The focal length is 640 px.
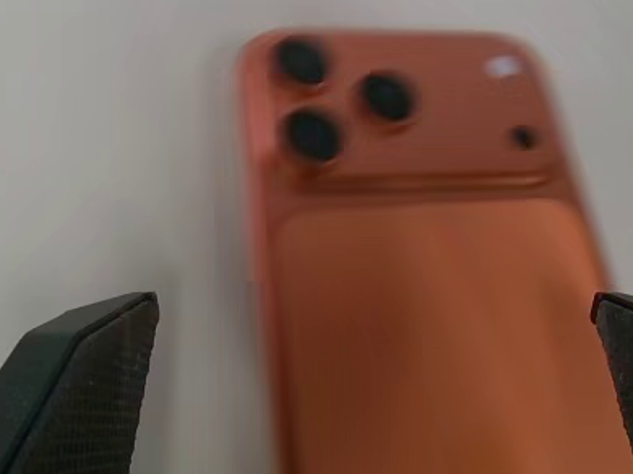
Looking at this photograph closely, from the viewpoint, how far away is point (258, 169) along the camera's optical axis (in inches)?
5.02

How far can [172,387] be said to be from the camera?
4.52 inches

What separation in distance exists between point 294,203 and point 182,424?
4.6cm

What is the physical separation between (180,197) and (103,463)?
0.229 ft

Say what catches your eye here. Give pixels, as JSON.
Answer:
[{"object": "phone", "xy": [424, 318]}]

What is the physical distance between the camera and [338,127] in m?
0.131

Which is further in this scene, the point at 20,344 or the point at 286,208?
the point at 286,208

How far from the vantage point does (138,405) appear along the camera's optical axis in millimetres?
92

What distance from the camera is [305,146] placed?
127 mm

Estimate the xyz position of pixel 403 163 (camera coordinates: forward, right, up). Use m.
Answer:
(0.133, 0.018, 0.015)

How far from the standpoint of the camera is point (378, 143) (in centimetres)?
13.4

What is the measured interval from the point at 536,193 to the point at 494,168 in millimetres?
12

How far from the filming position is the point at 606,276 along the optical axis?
0.136 metres

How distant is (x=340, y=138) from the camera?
13.0cm

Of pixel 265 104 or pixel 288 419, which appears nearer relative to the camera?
pixel 288 419

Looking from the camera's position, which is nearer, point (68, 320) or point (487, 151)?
point (68, 320)

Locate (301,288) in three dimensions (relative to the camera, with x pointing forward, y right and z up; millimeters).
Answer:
(117, -3, -9)
